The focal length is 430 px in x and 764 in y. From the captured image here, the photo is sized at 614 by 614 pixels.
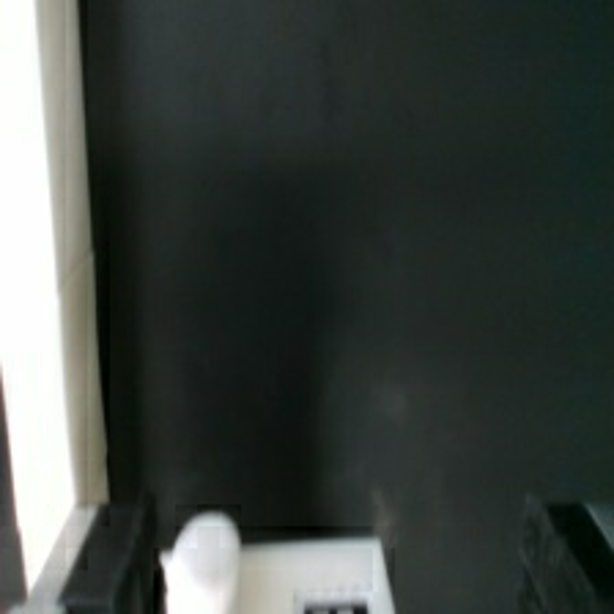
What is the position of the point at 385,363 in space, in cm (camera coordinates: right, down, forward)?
(3.2, 1.5, 19.0)

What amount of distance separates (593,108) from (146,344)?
190 mm

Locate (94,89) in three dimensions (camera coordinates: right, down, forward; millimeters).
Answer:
(-79, -44, 159)

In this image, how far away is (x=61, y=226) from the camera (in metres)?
0.148

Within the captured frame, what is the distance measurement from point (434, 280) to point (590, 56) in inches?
3.05

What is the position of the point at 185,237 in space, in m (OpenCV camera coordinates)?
(-0.050, -0.015, 0.173)

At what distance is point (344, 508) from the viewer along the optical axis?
203 millimetres

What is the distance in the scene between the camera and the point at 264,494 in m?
0.199

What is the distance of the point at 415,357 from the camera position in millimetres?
191

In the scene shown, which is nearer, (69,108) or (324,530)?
(69,108)

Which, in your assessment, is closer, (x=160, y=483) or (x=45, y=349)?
(x=45, y=349)

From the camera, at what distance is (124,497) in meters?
0.193

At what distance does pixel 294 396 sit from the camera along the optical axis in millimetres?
190

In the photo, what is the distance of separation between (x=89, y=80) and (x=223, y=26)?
5.0 cm

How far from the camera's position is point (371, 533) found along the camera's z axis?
20.7 cm

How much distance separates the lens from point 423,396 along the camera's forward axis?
19.5 cm

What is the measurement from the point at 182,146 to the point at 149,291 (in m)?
0.037

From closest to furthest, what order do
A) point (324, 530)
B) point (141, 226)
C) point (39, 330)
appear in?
point (39, 330), point (141, 226), point (324, 530)

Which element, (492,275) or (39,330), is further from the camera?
(492,275)

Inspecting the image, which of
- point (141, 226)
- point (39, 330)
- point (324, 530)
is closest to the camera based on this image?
point (39, 330)

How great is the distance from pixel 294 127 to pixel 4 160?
0.096 meters

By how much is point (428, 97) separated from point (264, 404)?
3.89 inches

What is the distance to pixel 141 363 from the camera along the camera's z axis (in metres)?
0.181
